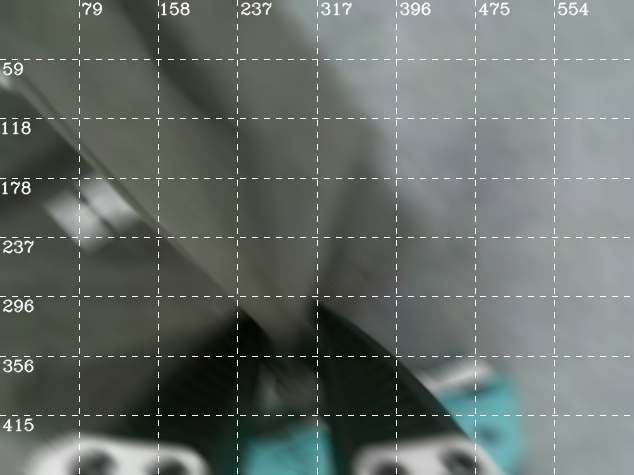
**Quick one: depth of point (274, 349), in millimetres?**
126mm

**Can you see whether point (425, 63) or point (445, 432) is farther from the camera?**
point (425, 63)

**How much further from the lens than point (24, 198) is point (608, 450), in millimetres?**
143mm

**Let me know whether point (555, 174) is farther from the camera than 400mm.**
no

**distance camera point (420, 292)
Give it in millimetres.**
231mm

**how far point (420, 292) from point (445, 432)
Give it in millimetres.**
151mm

